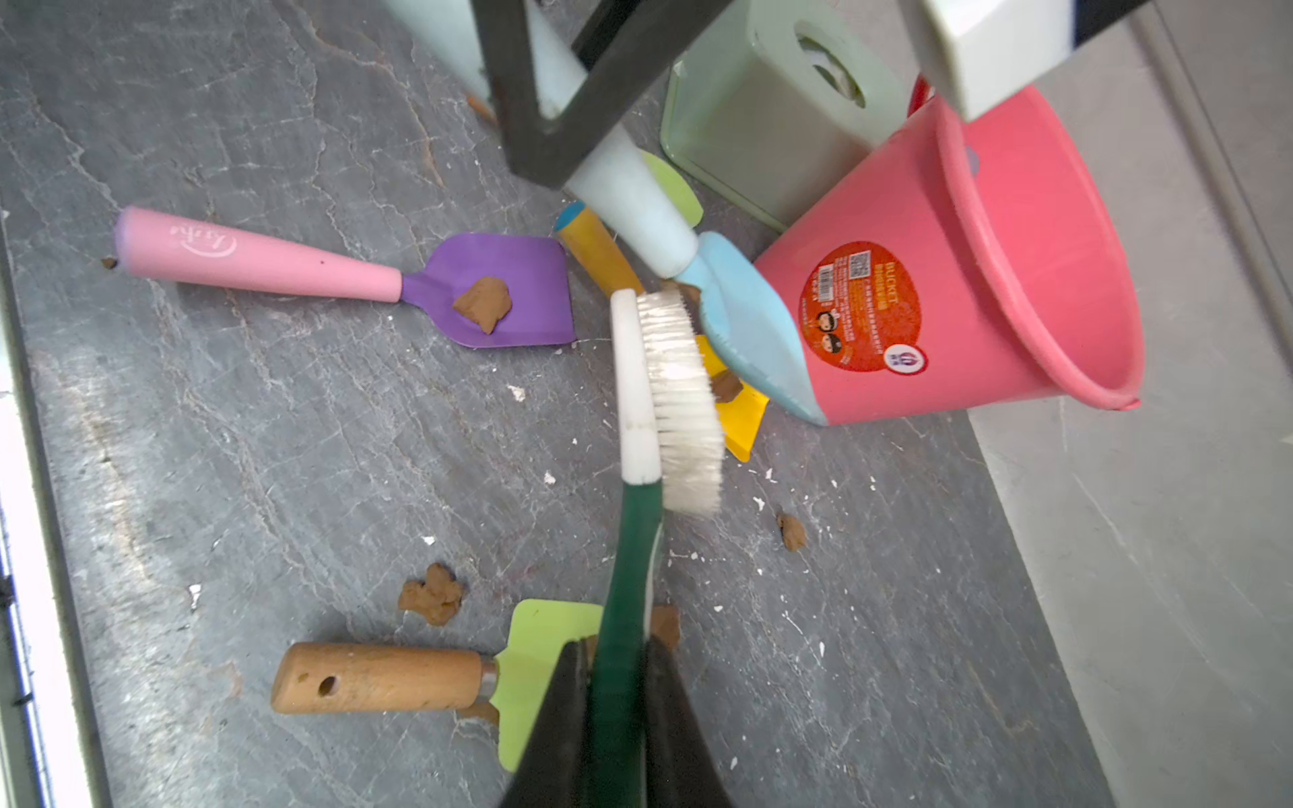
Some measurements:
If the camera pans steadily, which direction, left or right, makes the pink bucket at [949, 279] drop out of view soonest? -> left
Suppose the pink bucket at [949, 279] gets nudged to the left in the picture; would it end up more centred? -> yes
